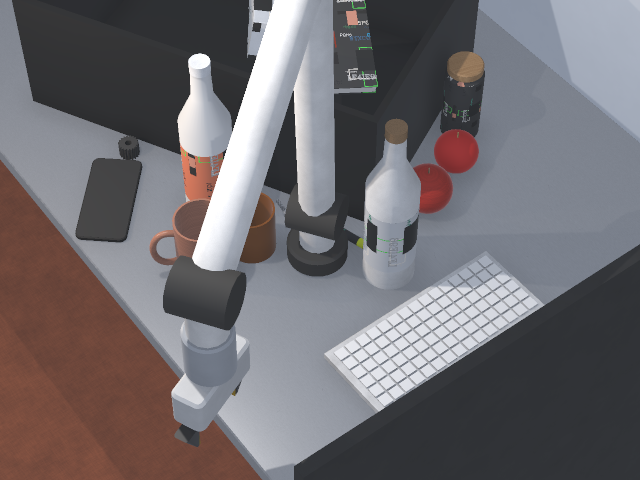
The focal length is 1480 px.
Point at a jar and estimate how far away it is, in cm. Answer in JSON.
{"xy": [462, 93], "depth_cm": 224.1}
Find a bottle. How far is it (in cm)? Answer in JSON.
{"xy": [391, 213], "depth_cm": 201.5}
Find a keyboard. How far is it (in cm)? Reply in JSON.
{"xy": [432, 331], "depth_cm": 208.4}
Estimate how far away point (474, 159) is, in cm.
225.8
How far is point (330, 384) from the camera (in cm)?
204.4
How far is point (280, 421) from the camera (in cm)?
200.7
